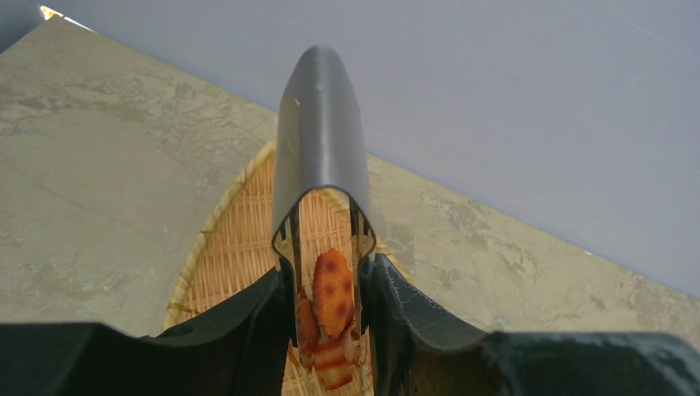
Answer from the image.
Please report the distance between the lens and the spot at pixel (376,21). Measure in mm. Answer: Around 305 mm
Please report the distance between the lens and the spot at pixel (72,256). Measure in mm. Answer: Around 278 mm
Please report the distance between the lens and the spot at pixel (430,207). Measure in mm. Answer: Around 423 mm
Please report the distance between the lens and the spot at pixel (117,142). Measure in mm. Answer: Around 332 mm
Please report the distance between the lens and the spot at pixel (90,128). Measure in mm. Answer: Around 329 mm
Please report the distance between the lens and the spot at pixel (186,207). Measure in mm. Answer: Around 326 mm
